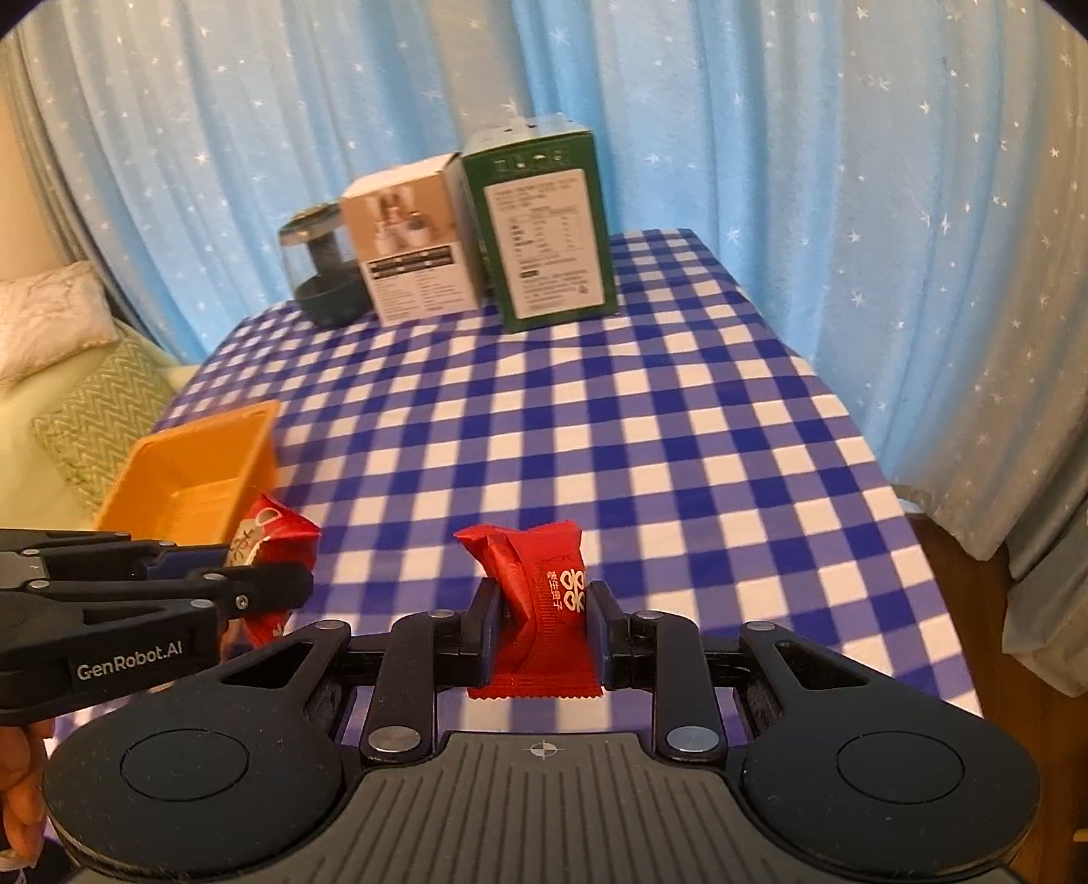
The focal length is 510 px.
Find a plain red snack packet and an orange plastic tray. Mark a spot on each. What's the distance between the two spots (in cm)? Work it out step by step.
Plain red snack packet: at (538, 566), depth ≈ 14.2 cm
Orange plastic tray: at (187, 483), depth ≈ 46.3 cm
Offset across the image ≈ 38.9 cm
Depth offset = 46.3 - 14.2 = 32.1 cm
Total distance = sqrt(offset across the image^2 + depth offset^2) = sqrt(38.9^2 + 32.1^2) = 50.4 cm
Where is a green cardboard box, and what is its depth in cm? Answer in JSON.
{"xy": [530, 173], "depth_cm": 42.0}
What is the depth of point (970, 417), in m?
0.82
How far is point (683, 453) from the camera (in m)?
0.38
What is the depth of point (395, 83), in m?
0.66
